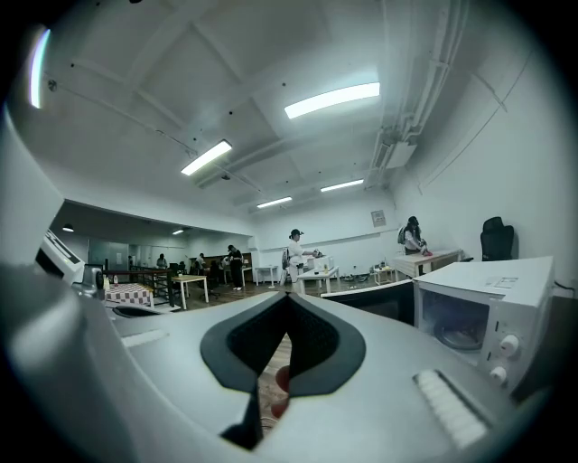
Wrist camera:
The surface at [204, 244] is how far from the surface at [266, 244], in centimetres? That's roughly 313.9 centimetres.
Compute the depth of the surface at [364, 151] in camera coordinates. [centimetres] 299.6 centimetres from the camera.
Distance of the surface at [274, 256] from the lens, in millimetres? It's 5628 millimetres away.
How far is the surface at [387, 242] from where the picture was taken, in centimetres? Approximately 409.6 centimetres.
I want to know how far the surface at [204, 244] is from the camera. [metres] 5.954 metres, roughly.
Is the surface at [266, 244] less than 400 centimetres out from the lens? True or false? False.
